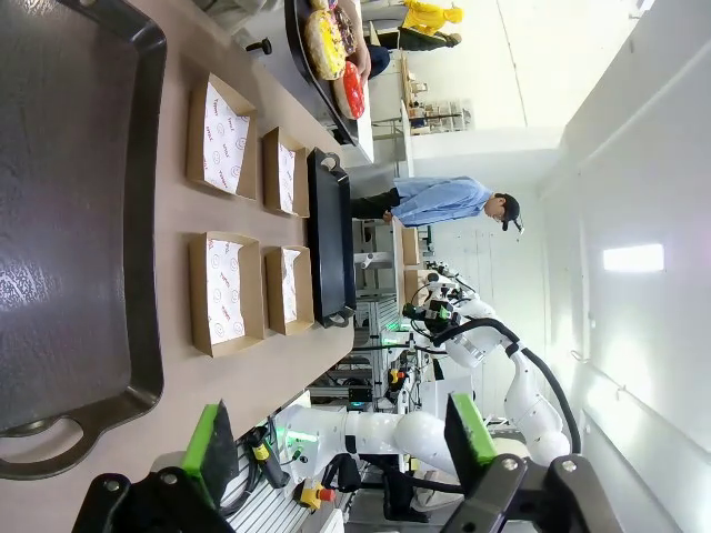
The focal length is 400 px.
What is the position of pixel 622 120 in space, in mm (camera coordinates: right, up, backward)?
(2091, 1175, -2415)

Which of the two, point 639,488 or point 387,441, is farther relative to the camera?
point 639,488

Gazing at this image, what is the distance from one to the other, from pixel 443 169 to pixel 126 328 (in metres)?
4.481

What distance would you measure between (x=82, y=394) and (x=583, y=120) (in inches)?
165.95

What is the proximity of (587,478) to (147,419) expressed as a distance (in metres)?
0.391

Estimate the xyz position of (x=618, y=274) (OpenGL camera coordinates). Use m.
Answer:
(2.221, -0.001, -2.807)

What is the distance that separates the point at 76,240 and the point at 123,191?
0.255 ft

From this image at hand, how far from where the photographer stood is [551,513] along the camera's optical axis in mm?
84

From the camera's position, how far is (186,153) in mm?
456

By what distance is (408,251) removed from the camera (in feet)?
8.852

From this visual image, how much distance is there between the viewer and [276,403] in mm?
657

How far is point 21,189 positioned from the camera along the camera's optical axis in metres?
0.229

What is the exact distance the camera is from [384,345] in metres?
2.408

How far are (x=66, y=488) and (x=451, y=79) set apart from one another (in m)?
5.040

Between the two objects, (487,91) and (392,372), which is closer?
(392,372)

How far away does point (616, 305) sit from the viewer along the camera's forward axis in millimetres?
2836

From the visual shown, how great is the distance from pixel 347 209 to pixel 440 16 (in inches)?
177.97

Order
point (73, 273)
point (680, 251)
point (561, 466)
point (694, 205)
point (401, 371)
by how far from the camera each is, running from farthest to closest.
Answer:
point (401, 371)
point (680, 251)
point (694, 205)
point (73, 273)
point (561, 466)

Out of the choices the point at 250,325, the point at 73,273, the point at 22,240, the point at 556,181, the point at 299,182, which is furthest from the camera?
the point at 556,181

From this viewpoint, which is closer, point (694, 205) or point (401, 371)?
point (694, 205)

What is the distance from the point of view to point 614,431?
2.635m

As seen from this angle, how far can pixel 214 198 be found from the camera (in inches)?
20.55

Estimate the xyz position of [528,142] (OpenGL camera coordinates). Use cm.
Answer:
(205.3, 150.6, -412.4)
